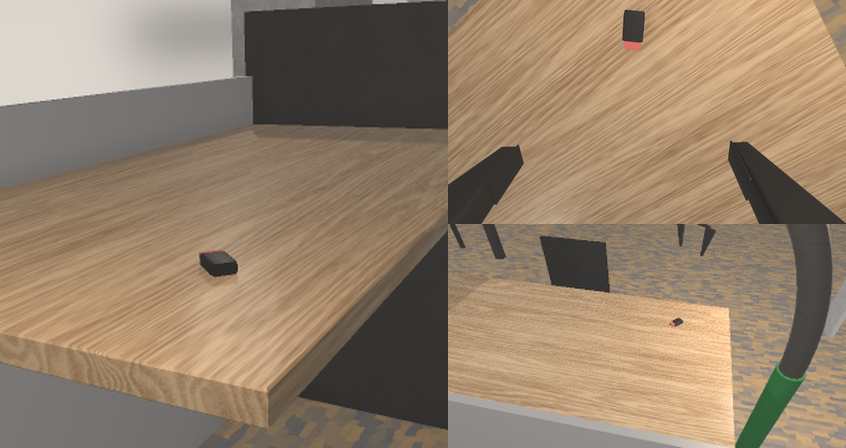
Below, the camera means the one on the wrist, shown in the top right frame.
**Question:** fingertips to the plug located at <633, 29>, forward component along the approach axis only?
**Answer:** Estimated 11.6in.

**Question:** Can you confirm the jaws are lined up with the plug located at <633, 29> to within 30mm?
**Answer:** yep

